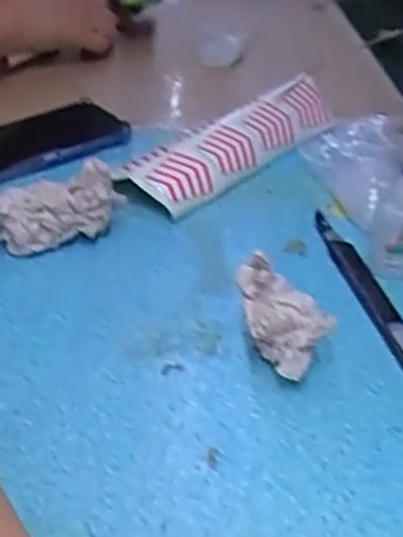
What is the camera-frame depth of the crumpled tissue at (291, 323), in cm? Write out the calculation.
Edges: (236, 278), (314, 351)
Actual span parallel to the image plane ~ 5.7 cm
Apparent span = sqrt((314 - 236)**2 + (351 - 278)**2) = 107 px
Focal length ~ 720 px
Depth = focal length * actual span / apparent span = 720 * 5.7 / 107 = 38.4 cm
